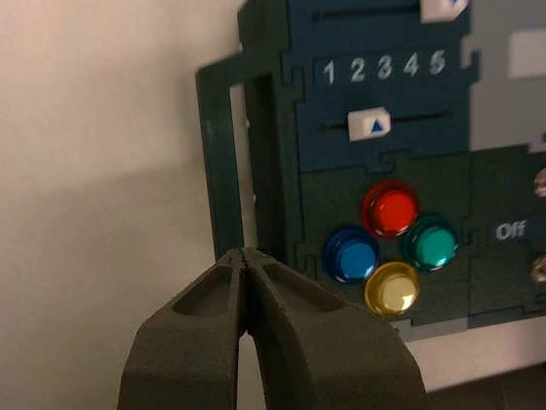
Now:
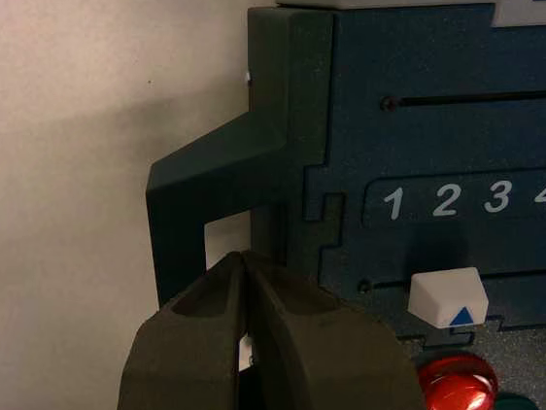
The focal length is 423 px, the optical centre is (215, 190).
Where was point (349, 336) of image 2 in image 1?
on the gripper
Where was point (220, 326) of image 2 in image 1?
on the gripper
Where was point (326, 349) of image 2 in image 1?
on the gripper
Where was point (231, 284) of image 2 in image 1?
on the gripper
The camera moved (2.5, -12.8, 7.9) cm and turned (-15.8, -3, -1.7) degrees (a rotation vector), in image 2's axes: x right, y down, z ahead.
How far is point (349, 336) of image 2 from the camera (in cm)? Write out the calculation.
Same point in image 1: it moves with the camera, so can't triangulate
Depth by eye ≈ 7.8 cm
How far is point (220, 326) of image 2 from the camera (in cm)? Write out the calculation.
Same point in image 1: it moves with the camera, so can't triangulate
Depth by eye ≈ 8.3 cm
